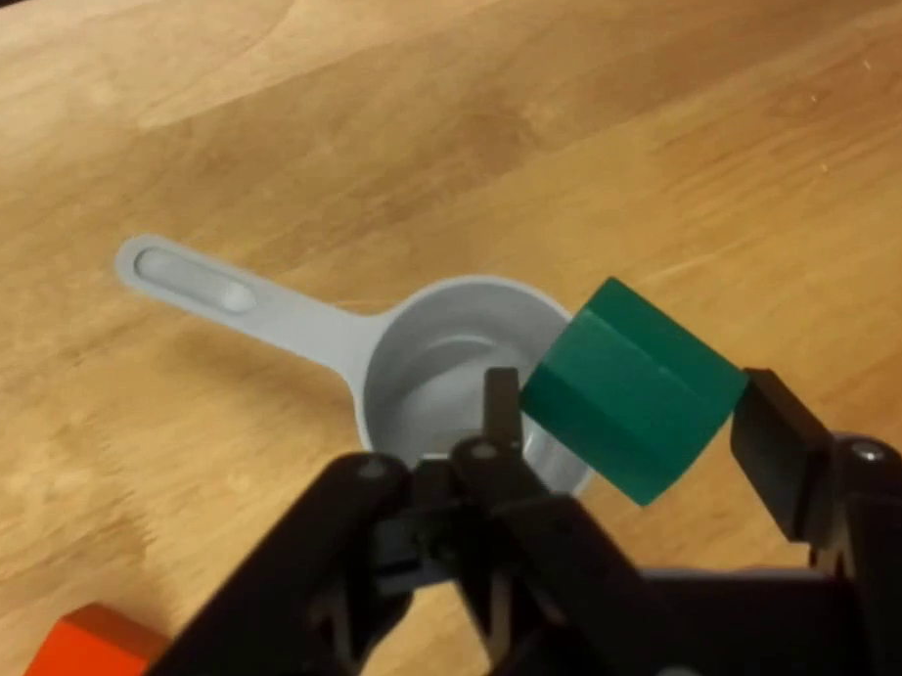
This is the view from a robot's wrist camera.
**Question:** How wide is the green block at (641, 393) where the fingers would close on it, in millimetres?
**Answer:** The width of the green block at (641, 393) is 39 mm.

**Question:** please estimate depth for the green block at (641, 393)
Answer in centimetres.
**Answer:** Seen from the camera, the green block at (641, 393) lies at a depth of 15.6 cm.

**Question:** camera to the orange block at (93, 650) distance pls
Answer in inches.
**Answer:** Seen from the camera, the orange block at (93, 650) lies at a depth of 9.1 in.

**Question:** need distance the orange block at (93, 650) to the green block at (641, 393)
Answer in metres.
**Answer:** As the crow flies, the orange block at (93, 650) to the green block at (641, 393) is 0.198 m.

